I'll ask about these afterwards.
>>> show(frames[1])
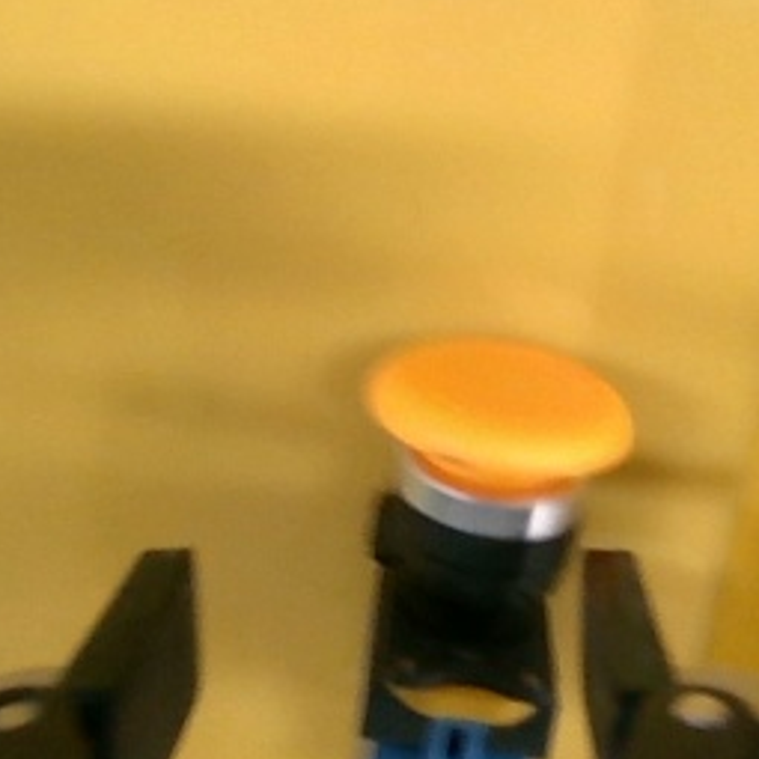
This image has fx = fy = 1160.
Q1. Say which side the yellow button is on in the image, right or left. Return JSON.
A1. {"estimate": "right"}

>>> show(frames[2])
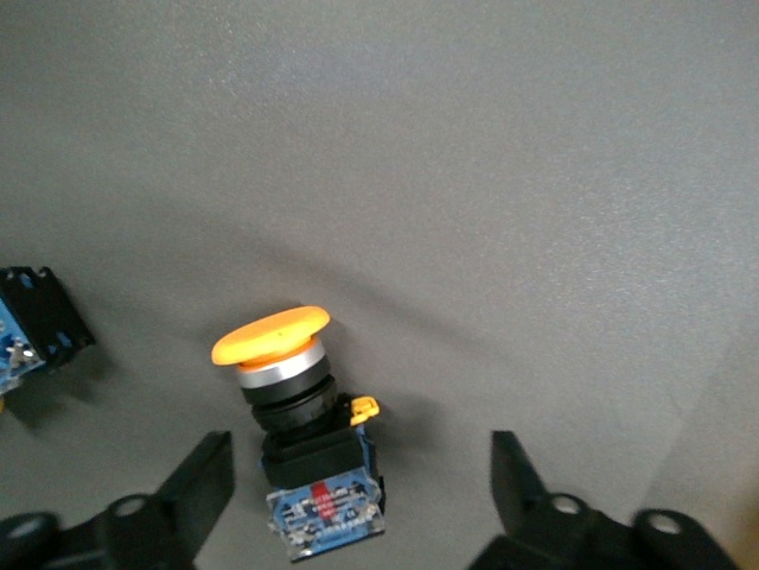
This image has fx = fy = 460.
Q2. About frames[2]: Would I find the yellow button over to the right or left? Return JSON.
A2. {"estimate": "left"}

